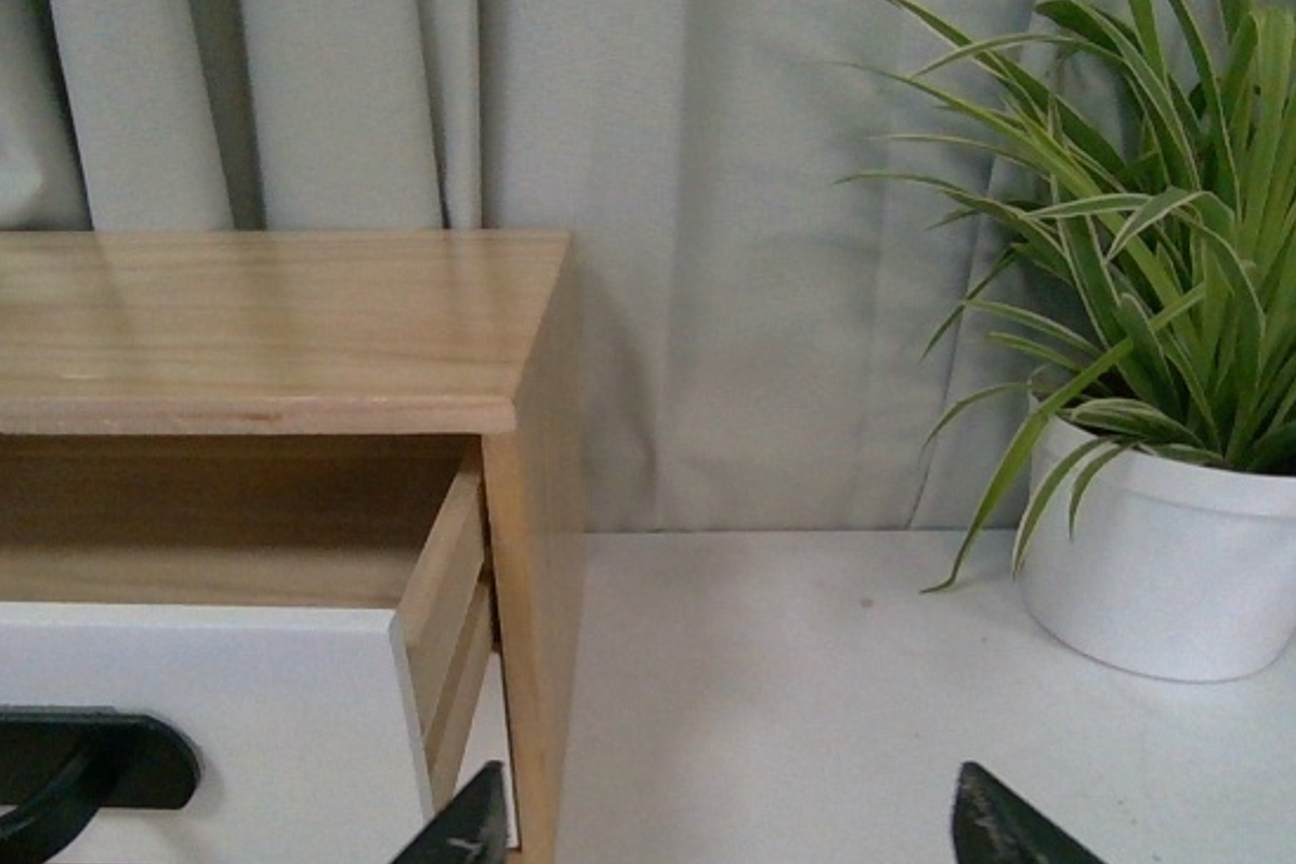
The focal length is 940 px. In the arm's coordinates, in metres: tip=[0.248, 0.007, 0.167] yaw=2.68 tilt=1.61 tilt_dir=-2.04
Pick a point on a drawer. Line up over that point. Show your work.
Drawer: at (190, 704)
Where the gripper would land: below the image
Error right in the image ≈ -0.112 m
Error up in the image ≈ 0.100 m
Image right, in the arm's axes = (cos(yaw), sin(yaw)) = (cos(2.68), sin(2.68)) = (-0.895, 0.445)
Image up, in the arm's axes = (-sin(yaw), cos(yaw)) = (-0.445, -0.895)
Move = error right · image right + error up · image up = -0.112 · (-0.895, 0.445) + 0.100 · (-0.445, -0.895) = (0.056, -0.139) m
New position = tip + move = (0.248, 0.007) + (0.056, -0.139) = (0.304, -0.132) m
Distance to move = √(0.056² + (-0.139)²) = 0.150 m
Lined up before the move (within 0.02 m)? 0.150 ≥ 0.02, so no
